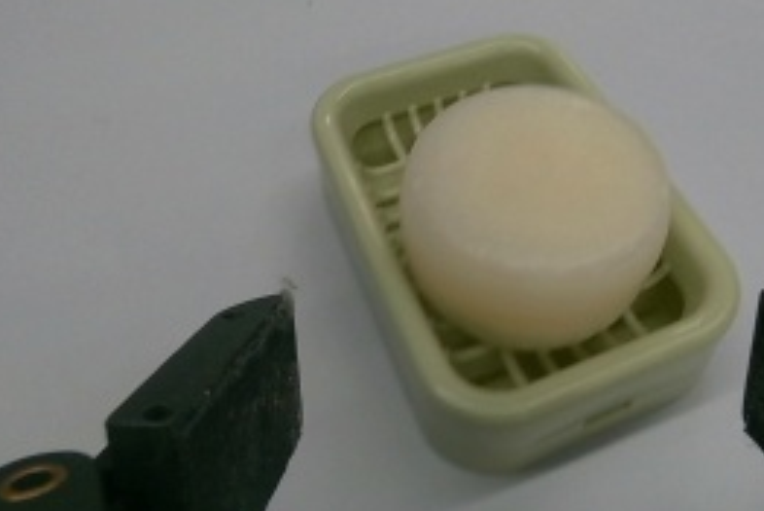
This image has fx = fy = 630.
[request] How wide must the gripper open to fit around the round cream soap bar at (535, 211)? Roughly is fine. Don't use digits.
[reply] Six centimetres.
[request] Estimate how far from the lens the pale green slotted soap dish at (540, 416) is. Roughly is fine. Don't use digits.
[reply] Fourteen centimetres.
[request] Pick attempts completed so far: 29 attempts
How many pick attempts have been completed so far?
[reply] 29 pick attempts have been completed so far.
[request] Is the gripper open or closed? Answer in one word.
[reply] Open
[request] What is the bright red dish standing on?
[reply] The dish is pale green; it's on a plain, pale surface.
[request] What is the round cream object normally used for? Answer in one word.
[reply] Washing
